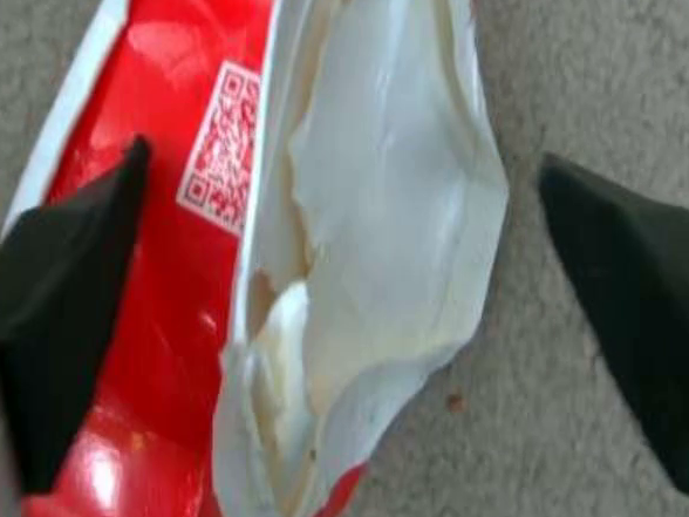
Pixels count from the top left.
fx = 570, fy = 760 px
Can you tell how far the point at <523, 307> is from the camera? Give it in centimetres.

The point at <523, 307> has a depth from the camera of 13.1 centimetres.

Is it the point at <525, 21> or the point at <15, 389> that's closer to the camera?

Between the point at <525, 21> and the point at <15, 389>, the one that comes first in depth is the point at <15, 389>.

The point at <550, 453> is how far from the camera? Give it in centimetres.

The point at <550, 453> appears at a camera distance of 13.1 centimetres.

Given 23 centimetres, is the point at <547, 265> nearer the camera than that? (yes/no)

Yes

